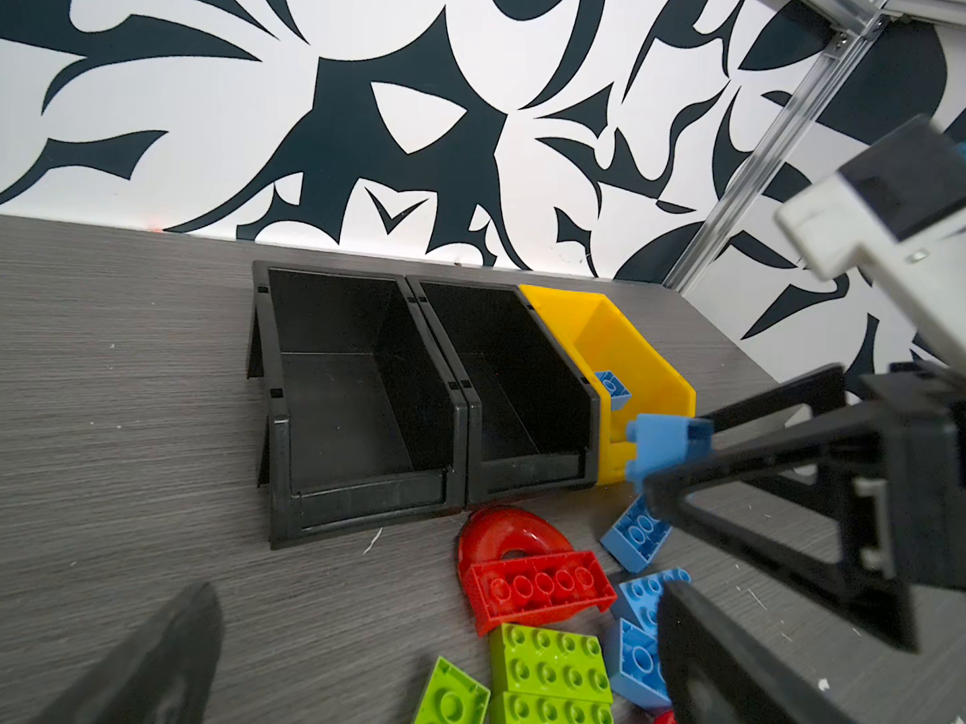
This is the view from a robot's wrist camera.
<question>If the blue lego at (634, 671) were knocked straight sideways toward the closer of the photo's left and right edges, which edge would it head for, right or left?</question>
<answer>Right</answer>
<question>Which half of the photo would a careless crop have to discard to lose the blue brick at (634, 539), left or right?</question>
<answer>Right</answer>
